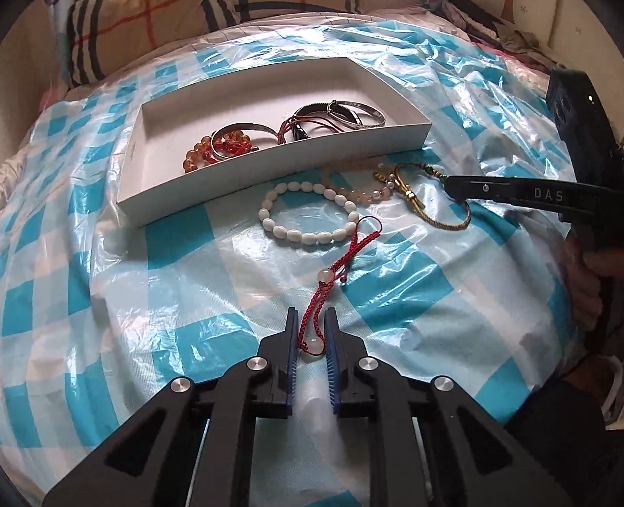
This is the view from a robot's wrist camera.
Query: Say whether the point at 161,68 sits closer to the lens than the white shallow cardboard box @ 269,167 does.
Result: no
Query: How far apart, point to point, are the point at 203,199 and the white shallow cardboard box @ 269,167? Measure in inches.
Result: roughly 2.3 in
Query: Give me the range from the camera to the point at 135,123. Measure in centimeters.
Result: roughly 19.8 cm
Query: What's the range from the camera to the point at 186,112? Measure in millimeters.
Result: roughly 250 mm
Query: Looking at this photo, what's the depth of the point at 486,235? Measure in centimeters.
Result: roughly 15.2 cm
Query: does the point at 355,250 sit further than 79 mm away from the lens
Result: yes
